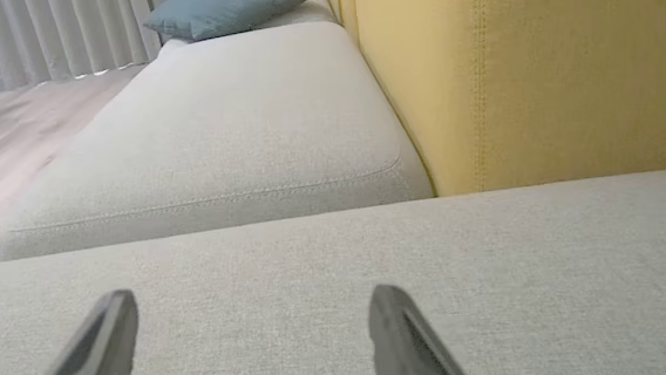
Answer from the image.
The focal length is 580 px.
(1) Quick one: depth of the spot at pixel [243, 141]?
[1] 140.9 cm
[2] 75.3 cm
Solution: [2]
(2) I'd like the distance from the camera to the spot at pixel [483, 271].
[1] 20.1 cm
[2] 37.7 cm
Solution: [2]
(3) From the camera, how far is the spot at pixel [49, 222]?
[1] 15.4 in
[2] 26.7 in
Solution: [2]
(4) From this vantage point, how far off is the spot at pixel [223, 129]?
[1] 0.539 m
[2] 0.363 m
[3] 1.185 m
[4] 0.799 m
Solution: [4]
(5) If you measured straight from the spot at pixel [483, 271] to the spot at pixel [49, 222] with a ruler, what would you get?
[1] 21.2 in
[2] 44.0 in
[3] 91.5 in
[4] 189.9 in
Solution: [1]
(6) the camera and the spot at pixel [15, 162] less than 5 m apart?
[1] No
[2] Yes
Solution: [2]
